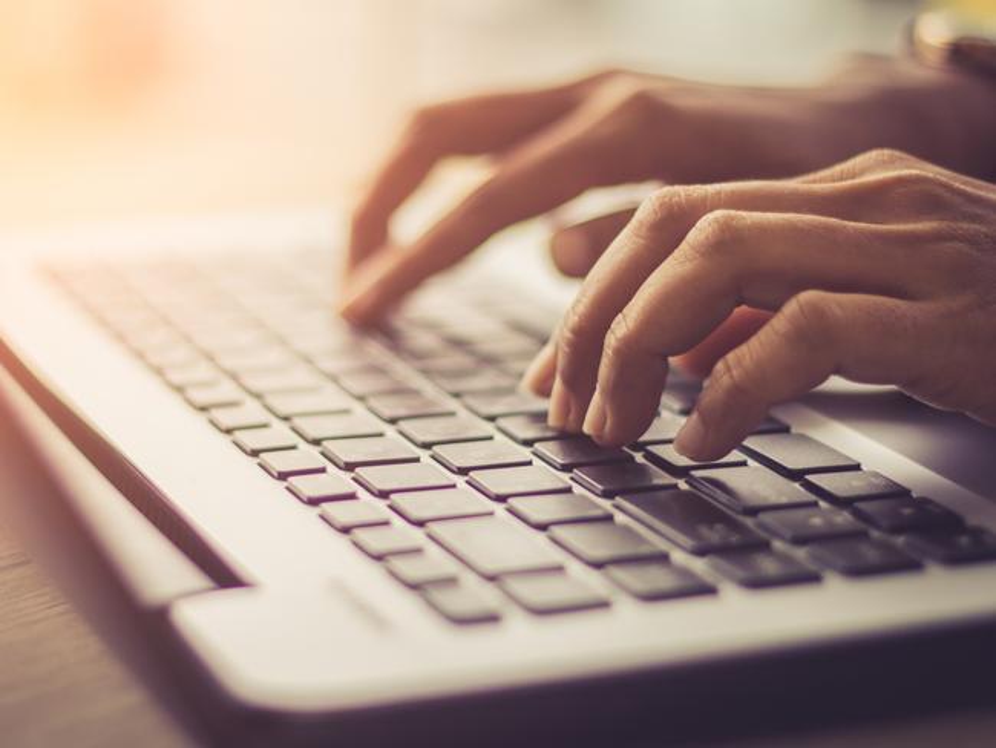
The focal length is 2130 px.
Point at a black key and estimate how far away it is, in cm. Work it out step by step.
Pixel: (690, 521)
Edges: (619, 498), (765, 544)
Span in pixels = sqrt((765 - 619)^2 + (544 - 498)^2) = 153 px
True span ≈ 2.8 cm
Depth = focal length * true span / span in pixels = 2130 * 2.8 / 153 = 39.0 cm
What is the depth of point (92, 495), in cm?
40.9
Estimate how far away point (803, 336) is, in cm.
40.8
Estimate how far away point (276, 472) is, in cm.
41.9
